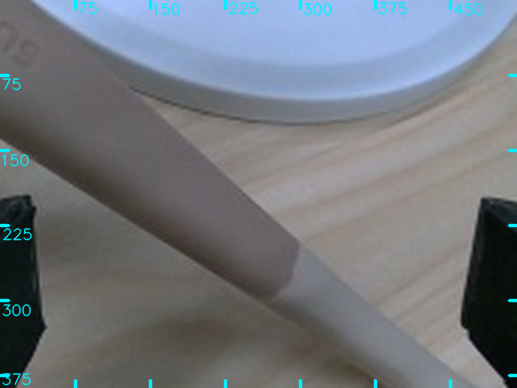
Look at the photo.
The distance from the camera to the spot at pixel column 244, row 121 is 177 millimetres.
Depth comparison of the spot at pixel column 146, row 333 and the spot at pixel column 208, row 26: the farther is the spot at pixel column 208, row 26.
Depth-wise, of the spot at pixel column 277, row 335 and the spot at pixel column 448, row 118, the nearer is the spot at pixel column 277, row 335.
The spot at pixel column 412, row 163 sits 188 millimetres from the camera.
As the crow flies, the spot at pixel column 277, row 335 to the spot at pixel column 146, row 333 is 33 millimetres.
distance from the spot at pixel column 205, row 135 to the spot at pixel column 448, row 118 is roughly 81 millimetres
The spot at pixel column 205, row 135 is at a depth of 171 millimetres.
